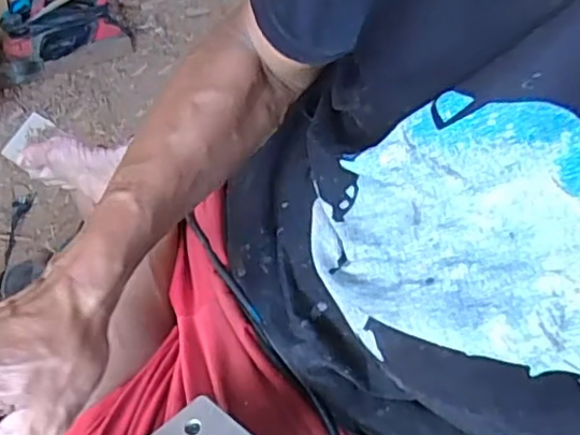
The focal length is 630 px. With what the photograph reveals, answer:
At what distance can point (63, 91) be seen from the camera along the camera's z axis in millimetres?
1332

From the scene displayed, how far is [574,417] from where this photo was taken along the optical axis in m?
0.334

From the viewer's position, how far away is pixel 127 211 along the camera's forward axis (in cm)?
36.1

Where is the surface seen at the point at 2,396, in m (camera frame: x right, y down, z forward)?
(-0.146, 0.093, 0.304)

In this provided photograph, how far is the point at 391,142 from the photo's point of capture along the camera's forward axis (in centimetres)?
34.3

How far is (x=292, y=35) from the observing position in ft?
1.254

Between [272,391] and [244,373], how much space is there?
0.078ft

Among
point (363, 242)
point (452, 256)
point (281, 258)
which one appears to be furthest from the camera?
point (281, 258)

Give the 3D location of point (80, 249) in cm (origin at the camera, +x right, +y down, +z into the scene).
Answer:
(-12.0, 1.9, 34.8)

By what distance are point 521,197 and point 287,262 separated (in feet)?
0.654

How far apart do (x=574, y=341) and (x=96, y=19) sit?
1225mm

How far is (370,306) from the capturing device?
0.397m

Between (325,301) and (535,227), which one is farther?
(325,301)

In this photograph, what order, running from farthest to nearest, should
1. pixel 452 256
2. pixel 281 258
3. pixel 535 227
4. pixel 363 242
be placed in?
pixel 281 258 → pixel 363 242 → pixel 452 256 → pixel 535 227

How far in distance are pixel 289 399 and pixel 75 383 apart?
0.213 metres

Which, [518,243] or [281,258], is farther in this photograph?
[281,258]

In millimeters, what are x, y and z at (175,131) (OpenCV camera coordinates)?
(-72, -54, 393)

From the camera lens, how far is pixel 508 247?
1.133 feet

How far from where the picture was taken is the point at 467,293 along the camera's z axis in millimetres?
351

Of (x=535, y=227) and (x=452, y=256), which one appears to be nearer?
(x=535, y=227)

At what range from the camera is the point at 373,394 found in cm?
47.9

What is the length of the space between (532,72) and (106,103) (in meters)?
1.217

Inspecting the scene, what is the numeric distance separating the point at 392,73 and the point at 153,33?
4.061ft
